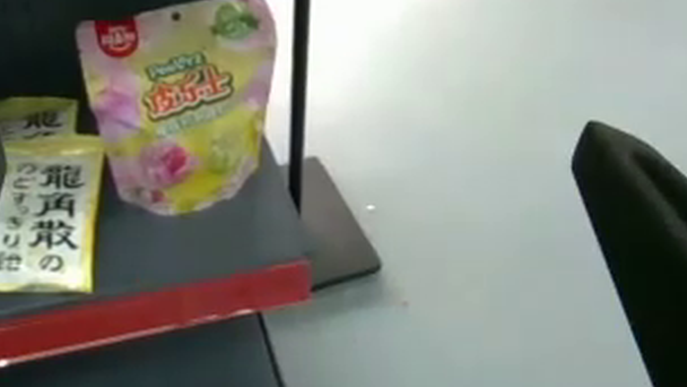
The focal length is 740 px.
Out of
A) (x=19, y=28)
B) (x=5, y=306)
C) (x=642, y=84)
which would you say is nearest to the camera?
(x=5, y=306)

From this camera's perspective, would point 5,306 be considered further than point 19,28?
No

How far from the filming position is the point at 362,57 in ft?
5.728

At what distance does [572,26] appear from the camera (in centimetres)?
191.3

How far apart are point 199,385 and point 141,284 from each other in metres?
0.446

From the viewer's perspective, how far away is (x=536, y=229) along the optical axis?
146.5 cm

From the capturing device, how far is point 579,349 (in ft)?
4.274

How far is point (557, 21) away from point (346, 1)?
0.519 metres

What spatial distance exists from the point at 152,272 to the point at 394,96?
3.532ft

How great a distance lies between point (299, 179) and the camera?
126.5 centimetres

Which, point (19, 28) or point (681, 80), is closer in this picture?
point (19, 28)

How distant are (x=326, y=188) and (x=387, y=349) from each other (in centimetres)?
33.2

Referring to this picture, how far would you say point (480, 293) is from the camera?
4.424ft

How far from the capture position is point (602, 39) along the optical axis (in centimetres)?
189.4

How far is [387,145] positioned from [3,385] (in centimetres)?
88.4

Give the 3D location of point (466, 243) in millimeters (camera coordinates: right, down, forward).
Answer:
(218, 92, 1420)

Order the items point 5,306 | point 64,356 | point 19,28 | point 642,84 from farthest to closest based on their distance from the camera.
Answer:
point 642,84, point 64,356, point 19,28, point 5,306

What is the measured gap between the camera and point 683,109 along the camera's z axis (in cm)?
176.6

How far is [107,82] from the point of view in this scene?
617 mm

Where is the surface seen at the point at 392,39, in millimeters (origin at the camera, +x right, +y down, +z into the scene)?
(107, -367, 1801)

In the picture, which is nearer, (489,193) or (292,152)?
(292,152)

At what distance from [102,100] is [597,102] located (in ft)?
4.463

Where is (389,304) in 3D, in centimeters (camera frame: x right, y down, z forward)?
(7.2, 19.0, 130.1)
